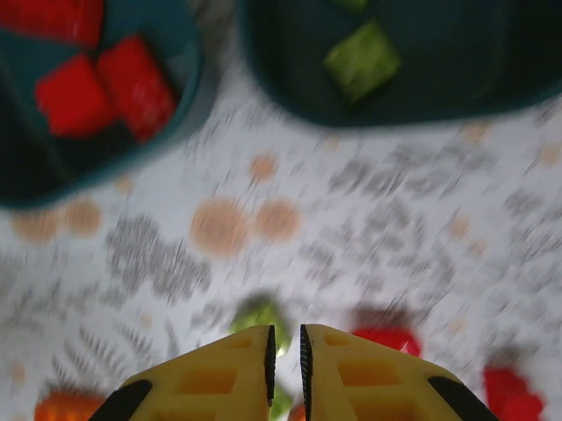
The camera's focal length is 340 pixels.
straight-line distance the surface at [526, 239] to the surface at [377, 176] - 10.3 cm
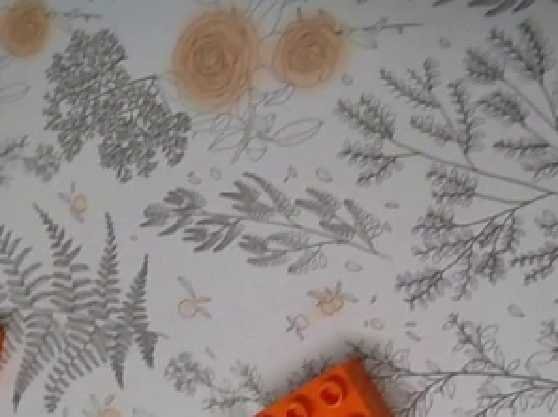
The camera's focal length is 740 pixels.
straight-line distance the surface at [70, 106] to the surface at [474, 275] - 19.6 cm
